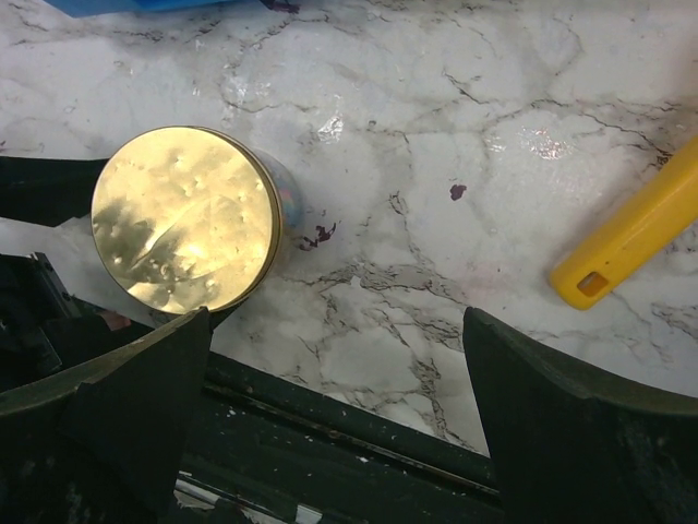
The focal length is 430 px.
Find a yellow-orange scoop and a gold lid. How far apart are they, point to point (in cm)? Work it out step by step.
Yellow-orange scoop: pixel (662, 207), depth ≈ 19.0 cm
Gold lid: pixel (188, 218), depth ≈ 18.4 cm
Difference across the image ≈ 21.1 cm
Depth difference = 19.0 - 18.4 = 0.6 cm
Straight-line distance = √(difference across the image² + depth difference²) = √(21.1² + 0.6²) = 21.1 cm
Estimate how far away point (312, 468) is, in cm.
26.9
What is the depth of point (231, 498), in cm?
27.7
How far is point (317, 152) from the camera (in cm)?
24.3
